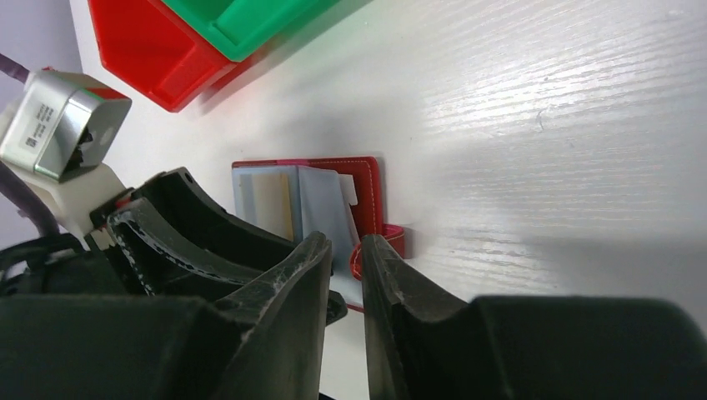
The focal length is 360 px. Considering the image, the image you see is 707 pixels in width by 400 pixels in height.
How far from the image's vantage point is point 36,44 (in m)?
0.617

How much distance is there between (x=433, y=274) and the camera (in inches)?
7.94

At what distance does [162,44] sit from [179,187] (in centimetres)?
18.0

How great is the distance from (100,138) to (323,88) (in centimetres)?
13.0

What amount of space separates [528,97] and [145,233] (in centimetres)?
17.7

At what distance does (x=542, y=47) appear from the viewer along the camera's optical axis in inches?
5.91

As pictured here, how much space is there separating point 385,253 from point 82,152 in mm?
146

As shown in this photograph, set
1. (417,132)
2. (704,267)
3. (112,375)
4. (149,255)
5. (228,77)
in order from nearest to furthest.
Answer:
(112,375) → (704,267) → (149,255) → (417,132) → (228,77)

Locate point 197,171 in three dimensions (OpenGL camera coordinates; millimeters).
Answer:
(-162, 29, -379)

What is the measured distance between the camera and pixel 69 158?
155mm

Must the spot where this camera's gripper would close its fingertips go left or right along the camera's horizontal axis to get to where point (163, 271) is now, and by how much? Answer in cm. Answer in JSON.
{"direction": "left", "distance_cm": 8.4}

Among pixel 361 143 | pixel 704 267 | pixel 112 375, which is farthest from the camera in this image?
pixel 361 143

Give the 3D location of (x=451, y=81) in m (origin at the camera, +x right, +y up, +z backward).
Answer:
(0.050, 0.059, -0.179)

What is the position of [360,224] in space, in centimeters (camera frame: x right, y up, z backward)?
(0.6, -1.6, -22.5)

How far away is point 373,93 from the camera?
0.212 meters

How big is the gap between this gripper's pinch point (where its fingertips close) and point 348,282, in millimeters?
98

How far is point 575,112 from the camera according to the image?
0.478 feet

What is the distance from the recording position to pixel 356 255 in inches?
8.82

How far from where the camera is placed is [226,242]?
226 mm

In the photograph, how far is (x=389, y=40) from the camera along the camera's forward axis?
0.655 ft

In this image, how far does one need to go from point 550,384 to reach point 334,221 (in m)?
0.207

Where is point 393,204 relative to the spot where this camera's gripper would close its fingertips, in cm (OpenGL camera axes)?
(2.8, 1.5, -6.4)

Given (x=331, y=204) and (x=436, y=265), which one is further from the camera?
(x=331, y=204)

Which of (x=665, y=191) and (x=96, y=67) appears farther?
(x=96, y=67)

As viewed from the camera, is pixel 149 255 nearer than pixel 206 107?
Yes

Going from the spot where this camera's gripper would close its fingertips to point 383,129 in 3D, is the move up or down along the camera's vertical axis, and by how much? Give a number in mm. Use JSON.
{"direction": "up", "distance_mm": 59}
